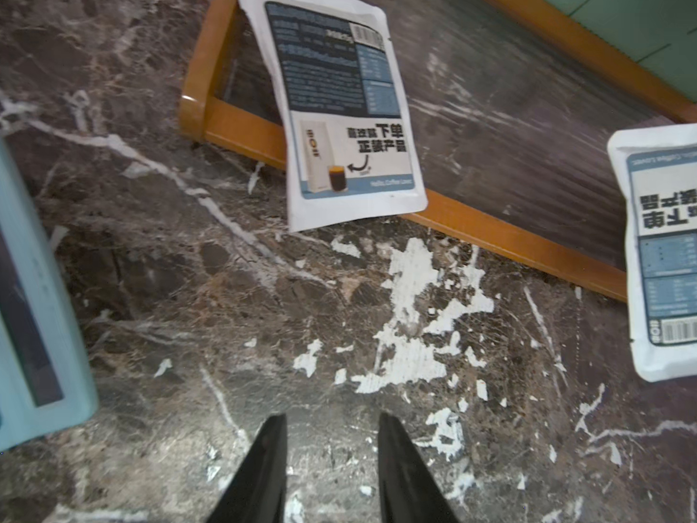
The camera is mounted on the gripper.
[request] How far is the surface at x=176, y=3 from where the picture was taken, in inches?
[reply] Maybe 7.0 inches.
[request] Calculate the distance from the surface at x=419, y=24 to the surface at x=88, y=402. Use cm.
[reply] 28.5 centimetres
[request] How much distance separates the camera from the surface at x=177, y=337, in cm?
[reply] The camera is 17.3 centimetres from the surface at x=177, y=337.
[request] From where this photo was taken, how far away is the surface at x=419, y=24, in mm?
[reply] Its depth is about 231 millimetres.
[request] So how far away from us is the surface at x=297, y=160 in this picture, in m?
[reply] Estimated at 0.153 metres.
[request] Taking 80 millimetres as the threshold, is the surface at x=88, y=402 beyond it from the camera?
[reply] Yep
